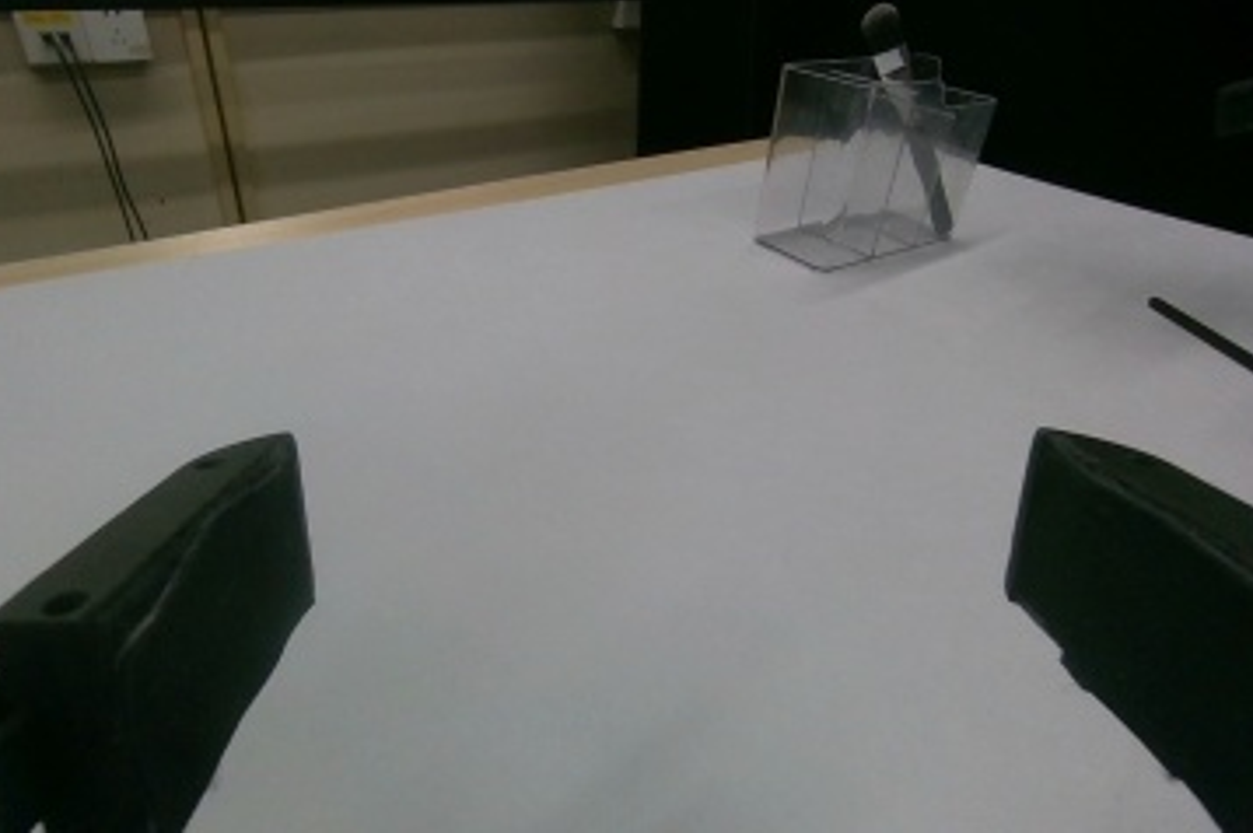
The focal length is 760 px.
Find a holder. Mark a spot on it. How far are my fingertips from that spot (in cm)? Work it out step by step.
Where the fingertips would meet: pixel (646, 464), depth ~ 11.4 cm
Holder: pixel (876, 141), depth ~ 39.6 cm
Forward = object depth - fingertip depth = 39.6 - 11.4 = 28.2 cm
Right of the fingertips ~ 14.4 cm
Down from the fingertips ~ -15.0 cm
Straight-line distance = sqrt(forward**2 + right**2 + down**2) = sqrt(28.2**2 + 14.4**2 + (-15.0)**2) = 35.0 cm
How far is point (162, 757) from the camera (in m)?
0.065
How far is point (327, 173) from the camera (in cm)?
151.2
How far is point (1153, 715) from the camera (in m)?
0.072
